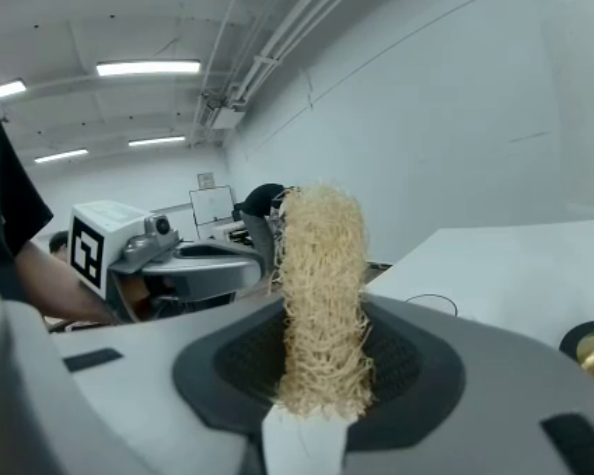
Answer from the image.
more remote of the surface at (196,41) and the surface at (209,88) - The surface at (209,88).
more remote of the surface at (313,164) and the surface at (486,188) - The surface at (313,164).
more remote of the surface at (507,139) and the surface at (240,135) - The surface at (240,135).
the surface at (349,152) distance from lens - 204 cm.
line length the surface at (486,188) to the surface at (209,88) - 426 cm.
Distance (the surface at (196,41), the surface at (507,139)) - 370 cm.
